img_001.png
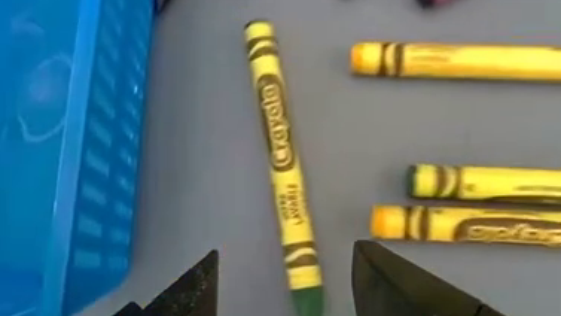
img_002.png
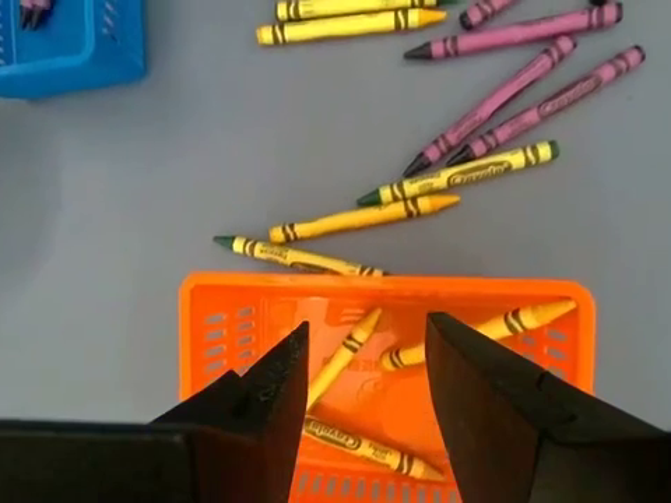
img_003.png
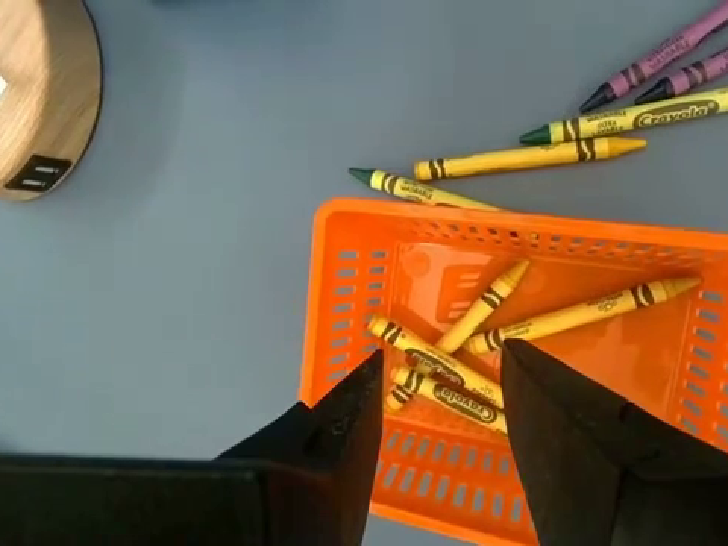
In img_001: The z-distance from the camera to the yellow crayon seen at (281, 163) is 13.4 centimeters.
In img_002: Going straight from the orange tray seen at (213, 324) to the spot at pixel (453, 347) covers 13.2 centimeters.
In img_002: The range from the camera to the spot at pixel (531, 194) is 21.0 centimeters.
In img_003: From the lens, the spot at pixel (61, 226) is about 30.0 centimeters away.
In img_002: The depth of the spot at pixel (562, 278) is 20.9 centimeters.
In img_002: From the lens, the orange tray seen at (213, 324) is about 19.4 centimeters away.
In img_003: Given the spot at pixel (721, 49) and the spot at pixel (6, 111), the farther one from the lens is the spot at pixel (6, 111).
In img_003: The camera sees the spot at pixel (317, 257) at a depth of 18.1 centimeters.
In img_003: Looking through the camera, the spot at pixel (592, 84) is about 19.5 centimeters away.
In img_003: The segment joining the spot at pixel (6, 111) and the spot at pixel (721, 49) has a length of 33.1 centimeters.
